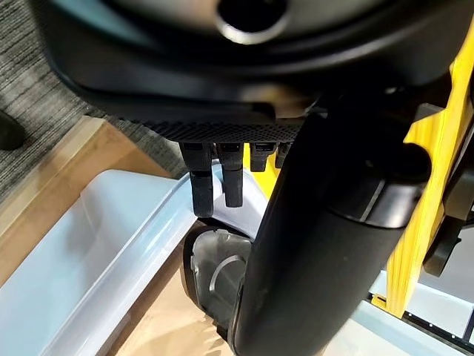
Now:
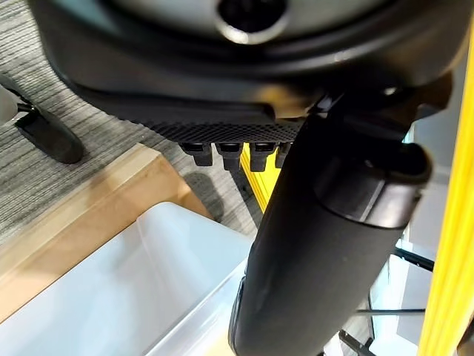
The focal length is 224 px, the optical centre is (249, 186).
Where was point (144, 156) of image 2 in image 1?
[90, 126]
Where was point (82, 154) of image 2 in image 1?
[24, 137]
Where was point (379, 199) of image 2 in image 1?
on the gripper
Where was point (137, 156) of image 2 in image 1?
[83, 128]
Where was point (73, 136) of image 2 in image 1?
[9, 119]
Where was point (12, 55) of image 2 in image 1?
out of view
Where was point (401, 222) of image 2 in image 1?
on the gripper
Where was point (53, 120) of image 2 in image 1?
out of view
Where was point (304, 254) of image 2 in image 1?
on the gripper
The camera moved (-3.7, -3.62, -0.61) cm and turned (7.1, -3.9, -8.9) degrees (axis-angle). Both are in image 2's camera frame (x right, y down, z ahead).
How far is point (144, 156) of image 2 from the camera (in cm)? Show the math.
Same point in image 1: (90, 126)
Lens distortion: small
Without the rotation = (90, 126) rotated by (-7.1, 3.9, 8.9) degrees = (124, 136)
Disparity in x = 124 − 144 = -20 px
Pixels from centre = 124 − 249 = -125 px
Depth = (focal length × move right − pixels from centre × move ahead) ÷ disparity = (224 × (-3.7) − (-125) × (-0.61)) ÷ (-20) = (-828.8 − 76.25) ÷ (-20) = -905.05 ÷ (-20) = 45.3 cm
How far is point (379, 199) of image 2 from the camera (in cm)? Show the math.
Same point in image 1: it moves with the camera, so can't triangulate
Estimated depth ≈ 5.6 cm
